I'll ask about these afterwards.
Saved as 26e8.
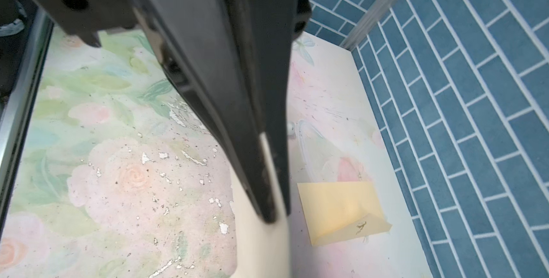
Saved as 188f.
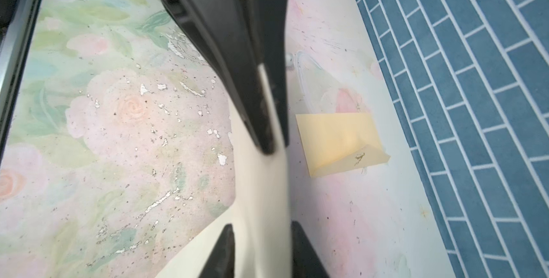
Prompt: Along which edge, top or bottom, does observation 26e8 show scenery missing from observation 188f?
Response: top

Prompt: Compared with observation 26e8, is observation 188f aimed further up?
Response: no

